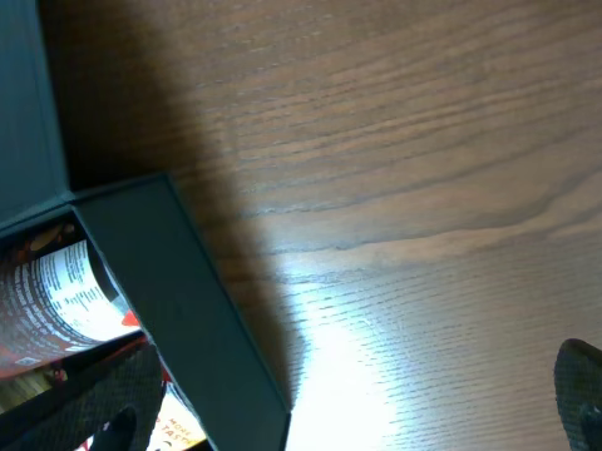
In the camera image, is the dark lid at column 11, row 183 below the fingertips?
no
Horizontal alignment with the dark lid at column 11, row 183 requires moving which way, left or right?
left
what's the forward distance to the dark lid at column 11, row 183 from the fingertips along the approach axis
about 8.3 cm
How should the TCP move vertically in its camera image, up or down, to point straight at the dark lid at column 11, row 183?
up
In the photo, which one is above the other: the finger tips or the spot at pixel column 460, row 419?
the finger tips
